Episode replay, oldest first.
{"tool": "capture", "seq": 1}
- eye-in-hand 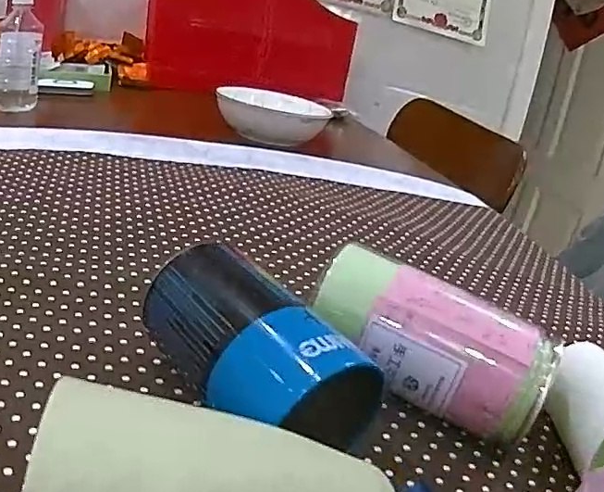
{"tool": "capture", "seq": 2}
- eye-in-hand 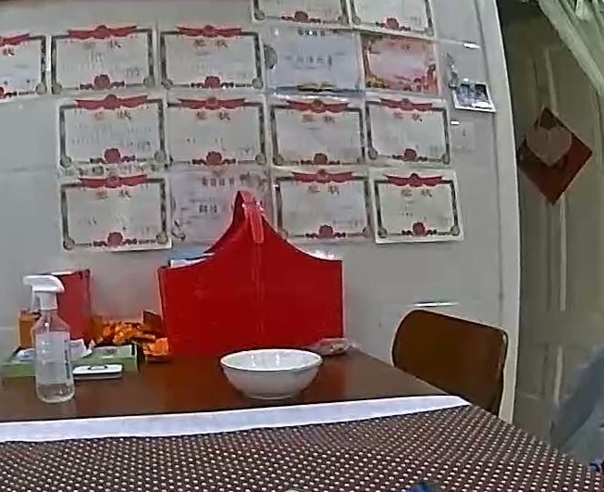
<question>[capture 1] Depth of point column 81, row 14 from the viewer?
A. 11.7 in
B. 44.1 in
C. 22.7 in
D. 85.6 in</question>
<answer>B</answer>
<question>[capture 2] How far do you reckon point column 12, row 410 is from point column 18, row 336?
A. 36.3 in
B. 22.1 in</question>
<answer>B</answer>
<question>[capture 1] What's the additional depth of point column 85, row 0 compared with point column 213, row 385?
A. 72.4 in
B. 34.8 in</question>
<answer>B</answer>
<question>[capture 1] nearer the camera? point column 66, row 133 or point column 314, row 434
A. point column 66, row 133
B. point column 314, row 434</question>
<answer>B</answer>
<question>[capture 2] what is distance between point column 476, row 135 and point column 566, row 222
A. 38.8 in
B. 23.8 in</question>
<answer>A</answer>
